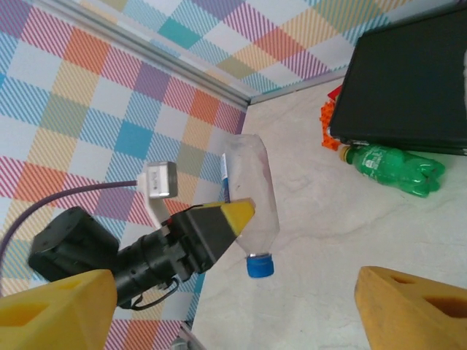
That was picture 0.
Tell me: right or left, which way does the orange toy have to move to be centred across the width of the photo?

left

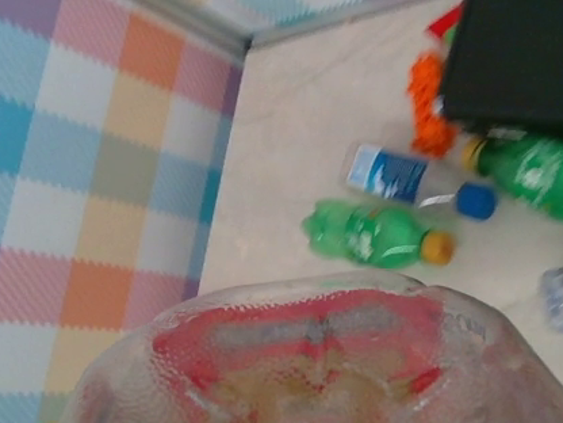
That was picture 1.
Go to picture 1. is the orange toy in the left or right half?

right

